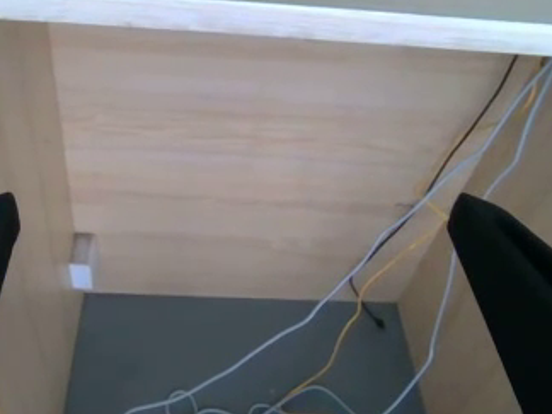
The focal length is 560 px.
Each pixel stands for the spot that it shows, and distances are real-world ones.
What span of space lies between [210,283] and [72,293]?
12.51 inches

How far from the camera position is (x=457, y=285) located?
116.4cm

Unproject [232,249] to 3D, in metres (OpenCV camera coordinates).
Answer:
(-0.093, 0.094, 1.220)

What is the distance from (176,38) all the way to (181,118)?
0.146 metres

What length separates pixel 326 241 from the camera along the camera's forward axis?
1.227m

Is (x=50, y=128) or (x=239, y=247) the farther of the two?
(x=239, y=247)

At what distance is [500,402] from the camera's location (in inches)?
39.99

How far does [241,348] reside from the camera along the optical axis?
4.126ft

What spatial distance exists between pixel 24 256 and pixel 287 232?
58.1 centimetres

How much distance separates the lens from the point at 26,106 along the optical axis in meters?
0.713

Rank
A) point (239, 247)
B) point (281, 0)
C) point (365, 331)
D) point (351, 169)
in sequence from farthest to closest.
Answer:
point (365, 331), point (239, 247), point (351, 169), point (281, 0)

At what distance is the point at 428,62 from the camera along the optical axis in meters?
0.953

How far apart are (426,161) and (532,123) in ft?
0.597

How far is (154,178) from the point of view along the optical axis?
1048mm

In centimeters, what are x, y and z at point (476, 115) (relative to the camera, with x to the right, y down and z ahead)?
(33.5, -15.3, 103.6)

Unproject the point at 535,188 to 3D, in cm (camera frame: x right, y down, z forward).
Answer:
(40.5, -2.6, 96.9)

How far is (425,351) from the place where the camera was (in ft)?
4.137

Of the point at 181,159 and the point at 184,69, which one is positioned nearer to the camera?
the point at 184,69

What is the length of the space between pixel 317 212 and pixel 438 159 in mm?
241

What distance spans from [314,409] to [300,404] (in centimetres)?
3.0

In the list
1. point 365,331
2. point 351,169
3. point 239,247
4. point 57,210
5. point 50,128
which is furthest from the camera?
point 365,331

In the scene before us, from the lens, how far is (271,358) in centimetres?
125.5

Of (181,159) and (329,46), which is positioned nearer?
(329,46)
